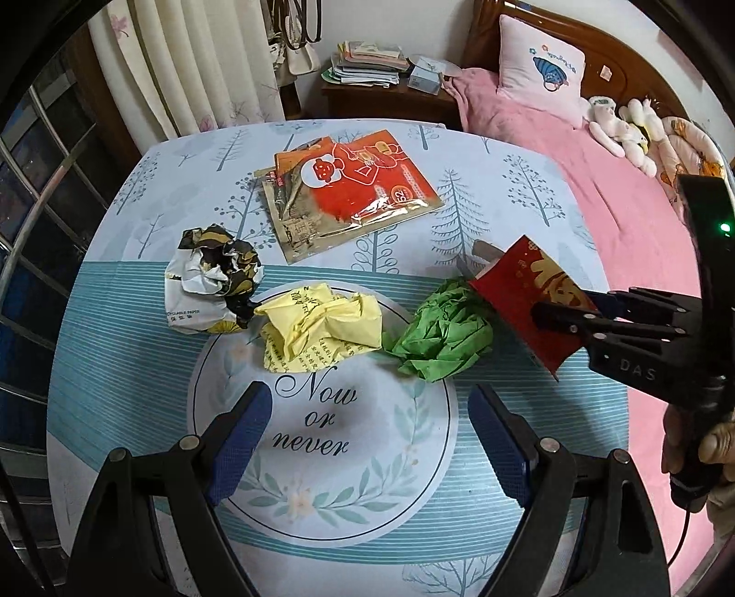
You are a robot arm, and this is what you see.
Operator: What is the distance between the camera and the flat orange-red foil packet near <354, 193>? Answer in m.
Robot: 0.241 meters.
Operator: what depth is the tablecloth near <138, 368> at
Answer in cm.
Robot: 18.8 centimeters.
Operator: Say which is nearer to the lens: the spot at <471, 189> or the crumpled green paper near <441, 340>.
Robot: The crumpled green paper near <441, 340>.
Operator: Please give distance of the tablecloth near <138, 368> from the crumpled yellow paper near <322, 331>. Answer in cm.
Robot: 18.1 centimeters.
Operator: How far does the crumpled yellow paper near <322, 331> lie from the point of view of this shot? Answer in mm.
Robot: 171 millimeters.
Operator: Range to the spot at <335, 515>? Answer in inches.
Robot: 6.2 inches.
